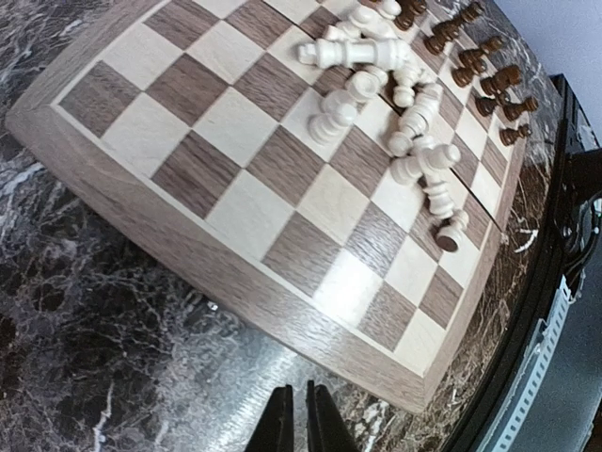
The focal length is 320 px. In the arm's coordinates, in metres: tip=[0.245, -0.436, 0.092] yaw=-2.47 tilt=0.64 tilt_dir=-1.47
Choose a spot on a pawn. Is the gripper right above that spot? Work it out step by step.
Pawn: pixel (509, 136)
Where the gripper would land: (246, 345)
Gap right in the image ≈ 0.202 m
Gap up in the image ≈ 0.136 m
Image right, in the arm's axes = (cos(yaw), sin(yaw)) = (cos(-2.47), sin(-2.47)) = (-0.783, -0.622)
Image up, in the arm's axes = (-sin(yaw), cos(yaw)) = (0.622, -0.783)
Move = gap right * image right + gap up * image up = 0.202 * (-0.783, -0.622) + 0.136 * (0.622, -0.783) = (-0.074, -0.232) m
Target = tip + move = (0.245, -0.436) + (-0.074, -0.232) = (0.171, -0.668) m
Distance to move = sqrt((-0.074)^2 + (-0.232)^2) = 0.244 m
Lined up (within 0.02 m)? 0.244 >= 0.02, so no
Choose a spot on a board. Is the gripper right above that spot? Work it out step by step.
Board: pixel (179, 124)
Where the gripper would land: (246, 345)
Gap right in the image ≈ -0.037 m
Gap up in the image ≈ 0.105 m
Image right, in the arm's axes = (cos(yaw), sin(yaw)) = (cos(-2.47), sin(-2.47)) = (-0.783, -0.622)
Image up, in the arm's axes = (-sin(yaw), cos(yaw)) = (0.622, -0.783)
Move = gap right * image right + gap up * image up = -0.037 * (-0.783, -0.622) + 0.105 * (0.622, -0.783) = (0.094, -0.059) m
Target = tip + move = (0.245, -0.436) + (0.094, -0.059) = (0.339, -0.495) m
Distance to move = sqrt(0.094^2 + (-0.059)^2) = 0.111 m
Lined up (within 0.02 m)? 0.111 >= 0.02, so no
